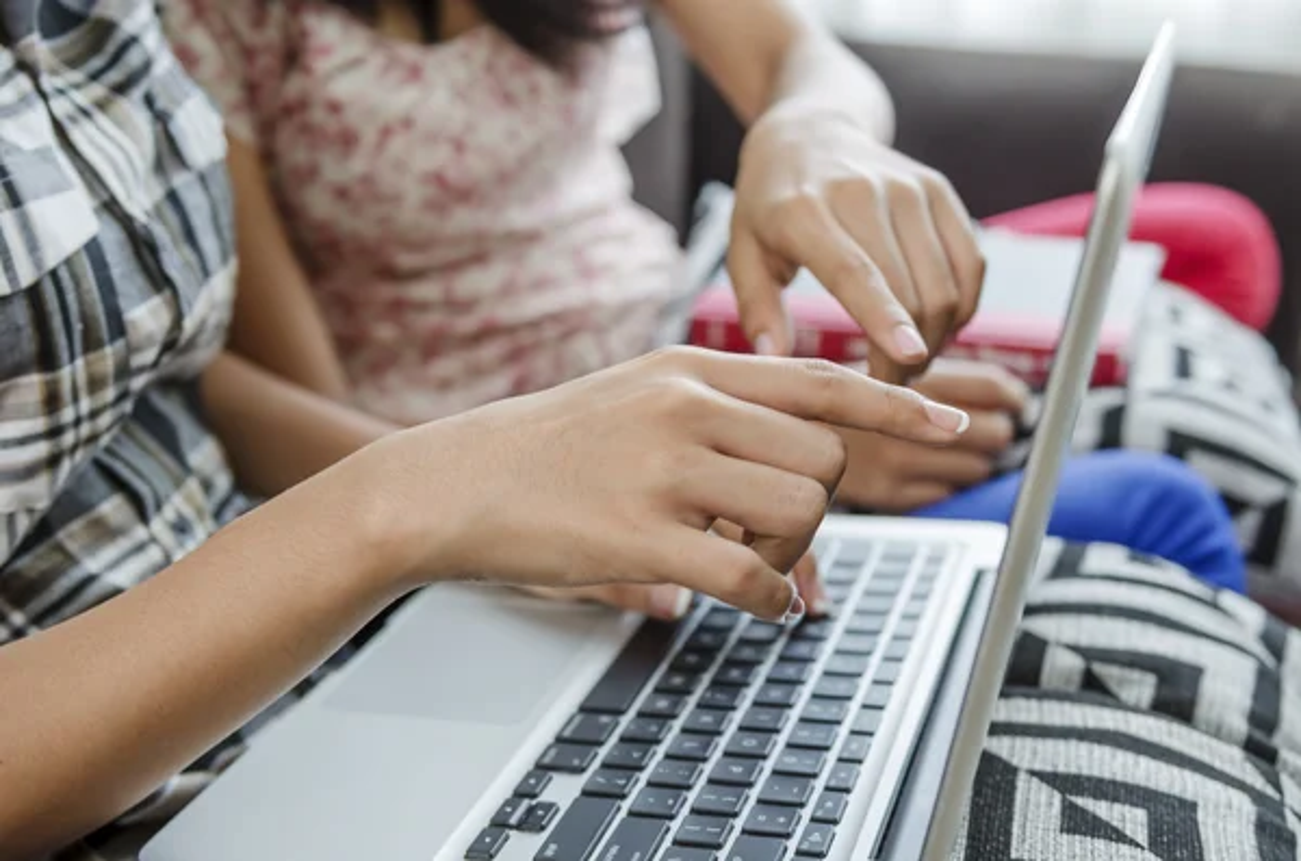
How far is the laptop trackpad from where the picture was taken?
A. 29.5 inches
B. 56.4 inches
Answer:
A
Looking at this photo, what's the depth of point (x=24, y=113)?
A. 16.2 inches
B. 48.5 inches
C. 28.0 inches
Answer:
C
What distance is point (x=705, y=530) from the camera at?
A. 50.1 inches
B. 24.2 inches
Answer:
B
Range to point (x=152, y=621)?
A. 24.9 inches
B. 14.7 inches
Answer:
A
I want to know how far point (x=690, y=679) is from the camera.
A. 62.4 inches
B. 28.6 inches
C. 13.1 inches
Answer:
B
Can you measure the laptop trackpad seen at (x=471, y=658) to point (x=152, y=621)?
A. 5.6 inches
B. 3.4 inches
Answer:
A
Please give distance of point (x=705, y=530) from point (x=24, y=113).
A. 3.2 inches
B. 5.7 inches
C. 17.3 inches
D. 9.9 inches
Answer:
D
